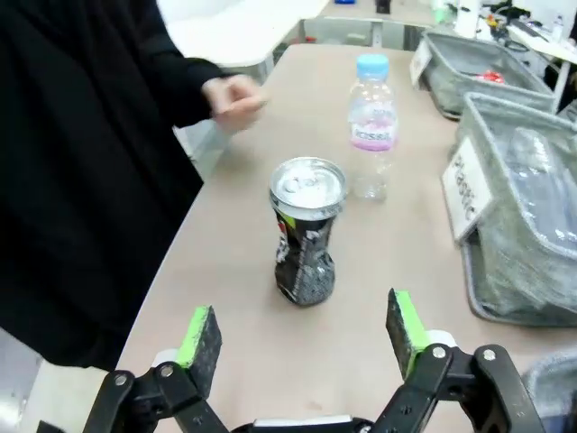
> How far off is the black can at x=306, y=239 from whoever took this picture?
The camera is 0.226 m from the black can at x=306, y=239.
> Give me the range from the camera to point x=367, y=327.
Approximately 0.282 m.
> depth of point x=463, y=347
Point x=463, y=347 sits about 0.255 m away.
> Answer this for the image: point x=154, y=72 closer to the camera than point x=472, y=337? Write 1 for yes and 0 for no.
0
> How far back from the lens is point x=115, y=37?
The depth is 0.293 m.
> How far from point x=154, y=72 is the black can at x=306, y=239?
I'd say 0.335 m.
